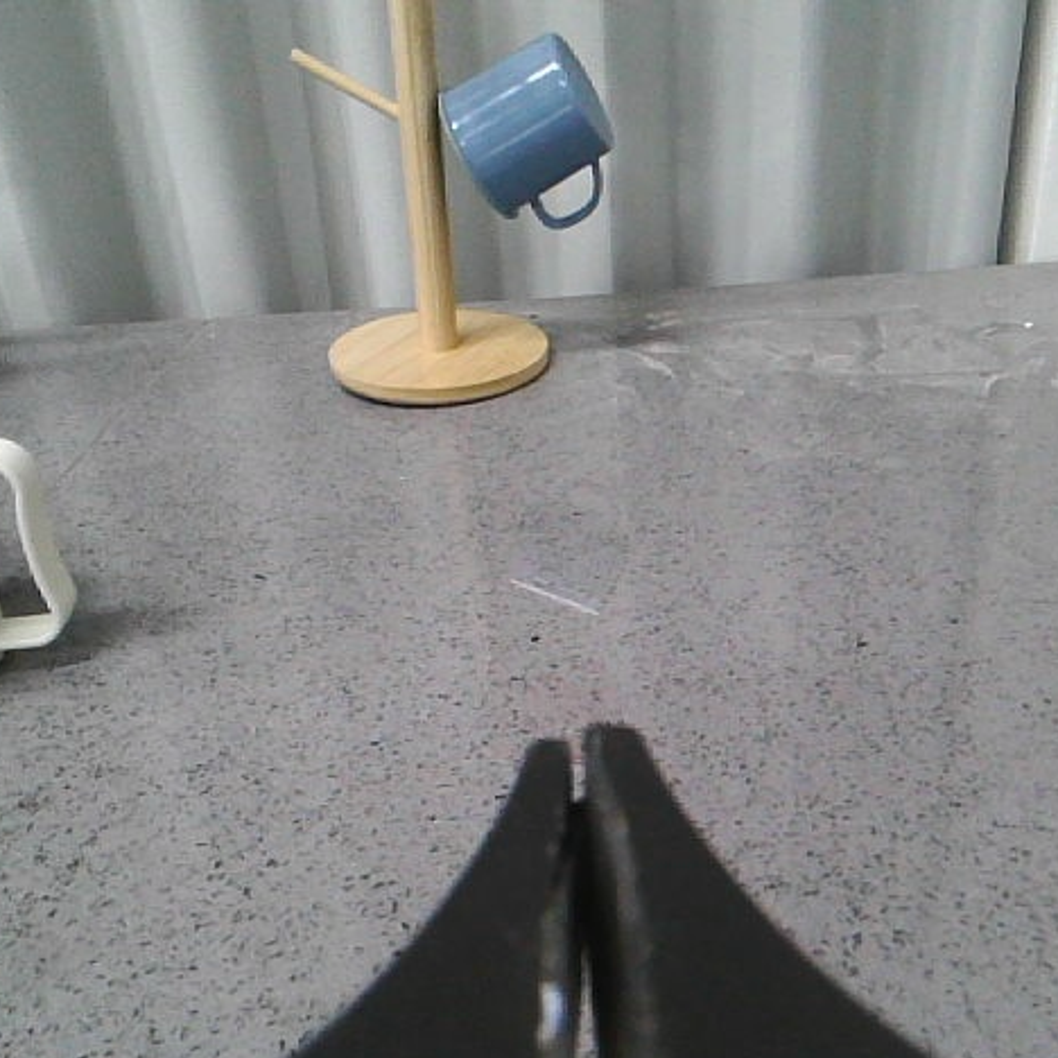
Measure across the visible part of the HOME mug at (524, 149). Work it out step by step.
True size ≈ 7.6 cm
Opposite edges: (475, 178), (600, 105)
Size in pixels = sqrt((600 - 475)^2 + (178 - 105)^2) = 145 px
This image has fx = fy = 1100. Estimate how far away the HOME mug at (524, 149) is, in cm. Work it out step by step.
Depth = focal length * true size / size in pixels = 1100 * 7.6 / 145 = 57.7 cm
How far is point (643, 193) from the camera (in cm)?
75.9
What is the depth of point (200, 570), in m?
0.45
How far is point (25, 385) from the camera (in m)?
0.66
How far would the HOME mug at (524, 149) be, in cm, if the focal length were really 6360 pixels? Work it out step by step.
Depth = focal length * true size / size in pixels = 6360 * 7.6 / 145 = 333.4 cm
